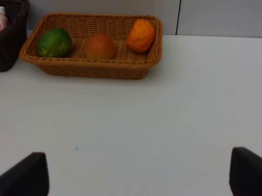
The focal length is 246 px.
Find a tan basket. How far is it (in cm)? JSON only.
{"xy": [94, 69], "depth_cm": 52.5}
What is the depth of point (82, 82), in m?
0.56
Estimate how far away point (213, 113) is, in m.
0.49
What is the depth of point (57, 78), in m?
0.57
